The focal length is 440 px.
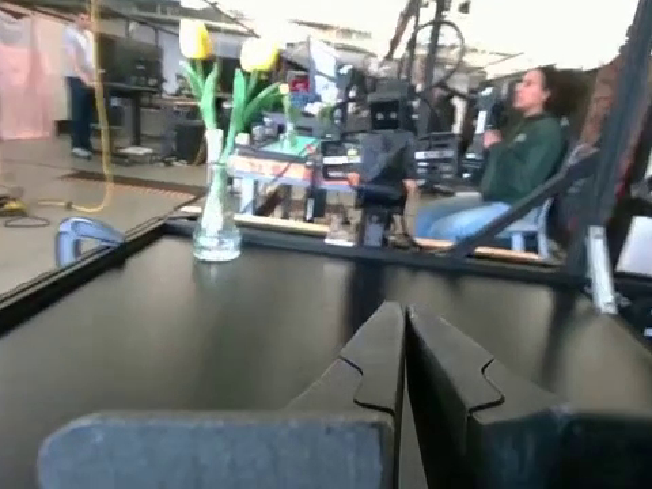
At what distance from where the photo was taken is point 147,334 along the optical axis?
45.8 cm

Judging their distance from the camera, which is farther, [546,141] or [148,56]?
[148,56]

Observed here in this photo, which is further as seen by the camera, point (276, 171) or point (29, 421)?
point (276, 171)

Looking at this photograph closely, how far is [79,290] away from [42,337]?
0.114 m

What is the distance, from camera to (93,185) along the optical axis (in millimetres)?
4564

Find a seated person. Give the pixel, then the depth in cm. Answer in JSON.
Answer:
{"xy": [524, 154], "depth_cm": 198.3}

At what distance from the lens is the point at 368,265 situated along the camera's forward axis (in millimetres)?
723

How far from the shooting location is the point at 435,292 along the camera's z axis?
63.4 cm

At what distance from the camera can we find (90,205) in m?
3.890

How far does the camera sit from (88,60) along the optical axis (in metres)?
4.961

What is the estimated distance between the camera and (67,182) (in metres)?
4.508

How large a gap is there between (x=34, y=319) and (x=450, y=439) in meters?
0.511

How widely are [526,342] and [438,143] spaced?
27.8 cm

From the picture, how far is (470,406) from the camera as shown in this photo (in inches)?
2.28

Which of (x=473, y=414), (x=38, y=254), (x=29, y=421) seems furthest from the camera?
(x=38, y=254)

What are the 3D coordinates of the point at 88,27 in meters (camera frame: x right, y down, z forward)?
(-2.483, -2.285, 4.873)

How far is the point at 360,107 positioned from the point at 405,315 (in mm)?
527

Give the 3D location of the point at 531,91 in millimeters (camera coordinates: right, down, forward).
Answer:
(962, -715, 1975)
